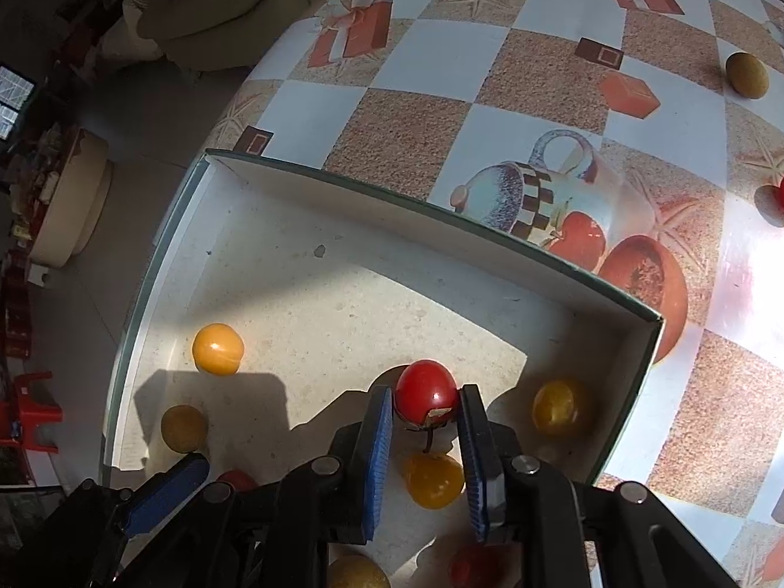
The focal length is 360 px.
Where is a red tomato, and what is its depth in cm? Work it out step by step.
Location: (426, 391)
Edges: (411, 423), (441, 364)
Span in pixels = sqrt((441 - 411)^2 + (423 - 364)^2) = 66 px
True span: about 2.2 cm
Distance from the camera = focal length * true span / span in pixels = 360 * 2.2 / 66 = 12.0 cm
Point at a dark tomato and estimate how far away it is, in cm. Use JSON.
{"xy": [475, 568], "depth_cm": 10.2}
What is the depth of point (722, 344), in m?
0.11
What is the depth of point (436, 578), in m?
0.12
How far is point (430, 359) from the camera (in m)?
0.12
